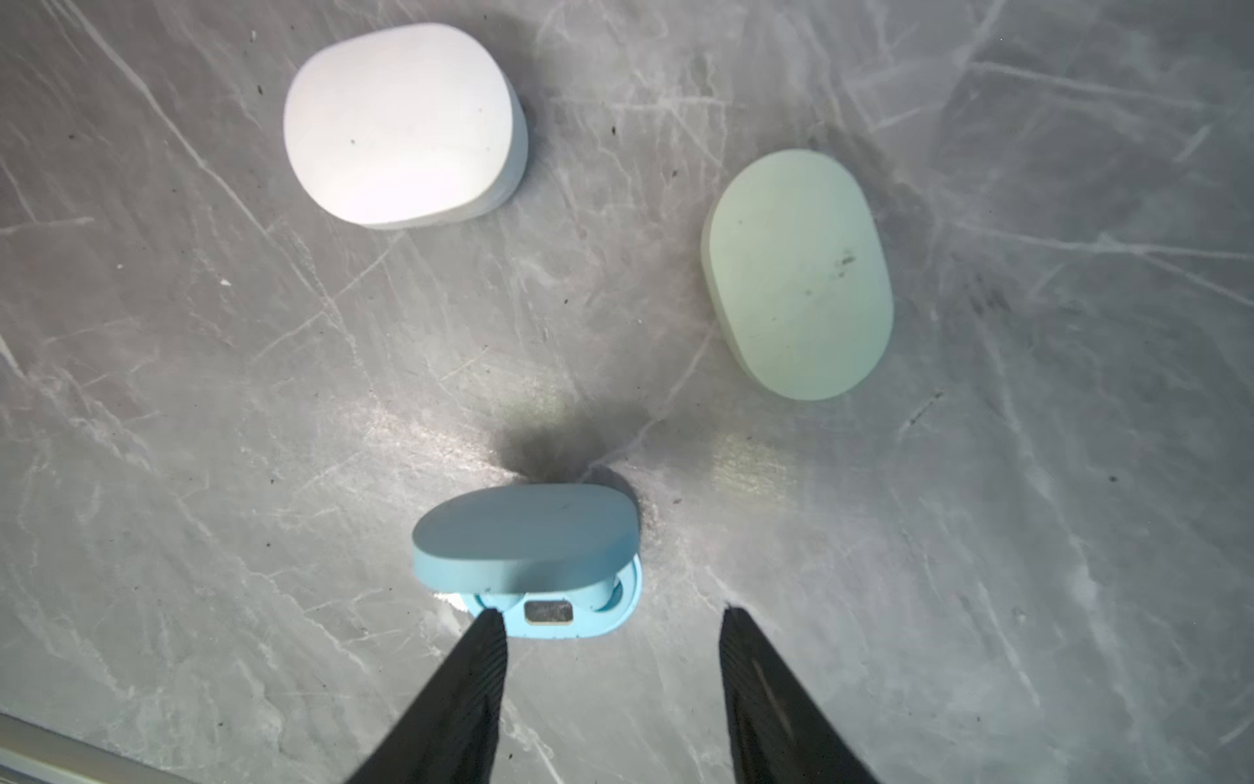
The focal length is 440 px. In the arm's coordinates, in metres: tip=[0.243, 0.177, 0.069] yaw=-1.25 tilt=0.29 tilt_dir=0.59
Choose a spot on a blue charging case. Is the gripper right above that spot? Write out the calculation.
Blue charging case: at (533, 548)
Going straight down, the gripper lands at: (611, 590)
Error right in the picture ≈ -0.019 m
Error up in the picture ≈ 0.009 m
Picture right, in the arm's axes = (cos(yaw), sin(yaw)) = (cos(-1.25), sin(-1.25)) = (0.315, -0.949)
Picture up, in the arm's axes = (-sin(yaw), cos(yaw)) = (0.949, 0.315)
Move = error right · picture right + error up · picture up = -0.019 · (0.315, -0.949) + 0.009 · (0.949, 0.315) = (0.003, 0.021) m
New position = tip + move = (0.243, 0.177) + (0.003, 0.021) = (0.246, 0.198) m
Length of the move = √(0.003² + 0.021²) = 0.021 m
Lined up (within 0.02 m)? 0.021 ≥ 0.02, so no
